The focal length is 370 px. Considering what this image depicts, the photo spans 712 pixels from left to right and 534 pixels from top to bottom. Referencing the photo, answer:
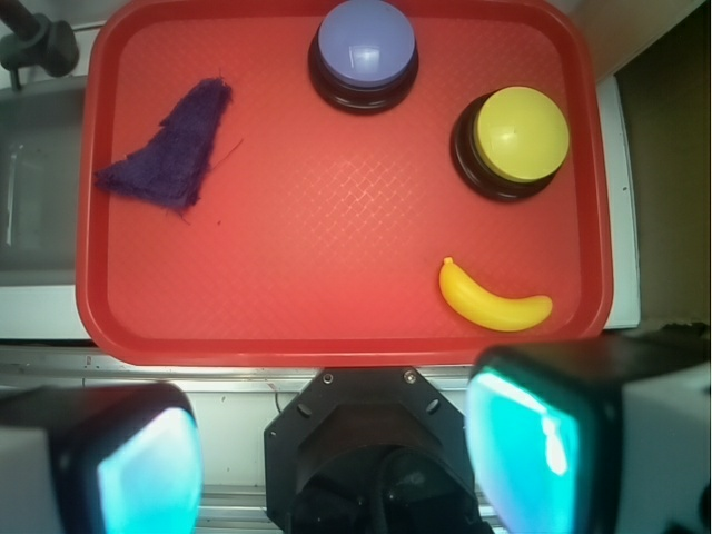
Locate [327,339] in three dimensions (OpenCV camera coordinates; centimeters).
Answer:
(-0.8, 5.2, 28.3)

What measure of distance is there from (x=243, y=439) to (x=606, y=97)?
427 mm

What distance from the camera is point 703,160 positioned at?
234mm

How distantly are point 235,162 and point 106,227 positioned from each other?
0.375 feet

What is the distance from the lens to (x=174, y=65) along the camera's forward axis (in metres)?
0.294

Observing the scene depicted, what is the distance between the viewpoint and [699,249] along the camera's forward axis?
0.806 ft

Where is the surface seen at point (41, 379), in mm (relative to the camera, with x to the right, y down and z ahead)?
(-243, 88, 281)

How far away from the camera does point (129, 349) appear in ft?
0.888

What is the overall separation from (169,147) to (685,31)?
0.398 metres

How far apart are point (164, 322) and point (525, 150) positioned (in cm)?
29.8

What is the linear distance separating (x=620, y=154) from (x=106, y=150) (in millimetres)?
435

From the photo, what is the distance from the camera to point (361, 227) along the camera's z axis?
0.945ft

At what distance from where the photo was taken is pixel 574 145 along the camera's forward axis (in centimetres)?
29.5

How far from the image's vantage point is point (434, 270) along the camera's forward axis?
0.287 metres

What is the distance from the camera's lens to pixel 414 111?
29.4 centimetres

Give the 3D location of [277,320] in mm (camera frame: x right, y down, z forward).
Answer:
(-47, 37, 283)

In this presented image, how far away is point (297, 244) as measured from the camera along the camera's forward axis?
0.287 m

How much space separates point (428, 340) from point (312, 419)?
4.15 inches
